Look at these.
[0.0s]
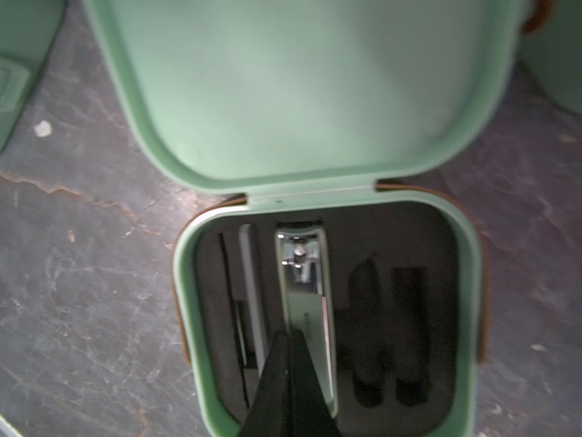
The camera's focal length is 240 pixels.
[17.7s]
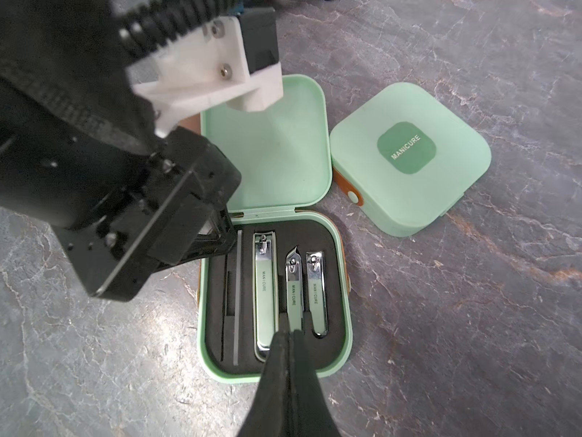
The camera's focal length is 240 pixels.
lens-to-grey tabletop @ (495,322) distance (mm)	183
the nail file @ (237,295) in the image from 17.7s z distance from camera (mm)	184
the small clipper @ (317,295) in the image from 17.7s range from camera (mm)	183
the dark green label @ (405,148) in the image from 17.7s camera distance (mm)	203
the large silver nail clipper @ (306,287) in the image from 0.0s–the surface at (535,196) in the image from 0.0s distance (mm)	92
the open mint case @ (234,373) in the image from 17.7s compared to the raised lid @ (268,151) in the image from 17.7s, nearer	open mint case
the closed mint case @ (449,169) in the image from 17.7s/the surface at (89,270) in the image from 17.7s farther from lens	closed mint case @ (449,169) in the image from 17.7s
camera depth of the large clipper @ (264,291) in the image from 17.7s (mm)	184
